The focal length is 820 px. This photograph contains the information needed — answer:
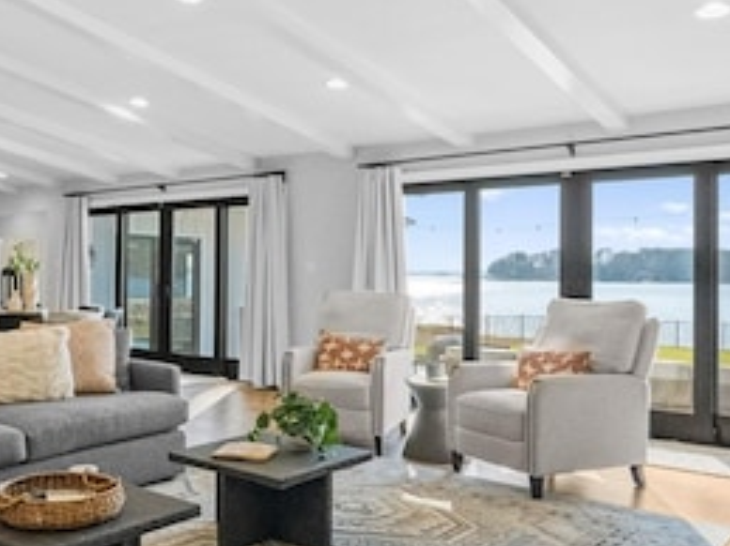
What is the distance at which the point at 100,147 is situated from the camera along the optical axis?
25.6ft

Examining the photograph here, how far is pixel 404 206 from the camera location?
729 centimetres

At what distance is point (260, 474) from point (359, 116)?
401 centimetres

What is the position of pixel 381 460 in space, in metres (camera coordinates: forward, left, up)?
(5.09, -0.06, -1.14)

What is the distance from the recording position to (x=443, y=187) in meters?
7.21

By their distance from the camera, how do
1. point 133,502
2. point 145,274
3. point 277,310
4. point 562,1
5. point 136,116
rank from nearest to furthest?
point 133,502, point 562,1, point 136,116, point 277,310, point 145,274

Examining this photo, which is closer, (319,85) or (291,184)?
(319,85)

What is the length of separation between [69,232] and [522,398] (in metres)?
6.82

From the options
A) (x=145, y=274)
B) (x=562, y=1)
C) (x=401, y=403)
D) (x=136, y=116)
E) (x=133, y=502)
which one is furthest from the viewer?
(x=145, y=274)

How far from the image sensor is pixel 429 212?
732 centimetres

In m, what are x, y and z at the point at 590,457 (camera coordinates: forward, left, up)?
(4.55, -1.14, -0.97)

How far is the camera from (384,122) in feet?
21.7

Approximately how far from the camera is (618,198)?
250 inches

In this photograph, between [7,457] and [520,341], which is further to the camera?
[520,341]

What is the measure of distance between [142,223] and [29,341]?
5.54m

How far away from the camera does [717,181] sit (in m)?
6.06

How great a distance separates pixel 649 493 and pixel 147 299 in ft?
20.7

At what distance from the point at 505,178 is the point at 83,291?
5322mm

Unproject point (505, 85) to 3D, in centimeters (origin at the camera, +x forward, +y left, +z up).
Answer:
(558, -88, 124)

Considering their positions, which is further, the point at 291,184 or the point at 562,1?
the point at 291,184

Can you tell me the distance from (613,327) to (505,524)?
4.97ft

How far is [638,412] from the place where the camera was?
474 cm

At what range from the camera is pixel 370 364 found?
5448 millimetres
